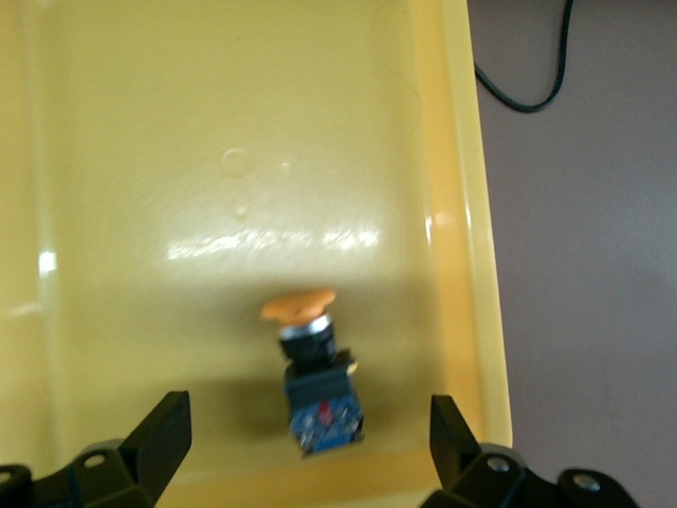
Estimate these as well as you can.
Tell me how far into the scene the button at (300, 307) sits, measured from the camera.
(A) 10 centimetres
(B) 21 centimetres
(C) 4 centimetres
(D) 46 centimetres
(B)
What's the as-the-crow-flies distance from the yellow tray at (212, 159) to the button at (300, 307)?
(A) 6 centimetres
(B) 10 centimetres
(B)
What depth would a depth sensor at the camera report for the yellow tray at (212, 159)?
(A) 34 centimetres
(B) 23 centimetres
(B)
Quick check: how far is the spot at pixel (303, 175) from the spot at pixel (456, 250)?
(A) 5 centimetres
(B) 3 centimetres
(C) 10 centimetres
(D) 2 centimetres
(C)
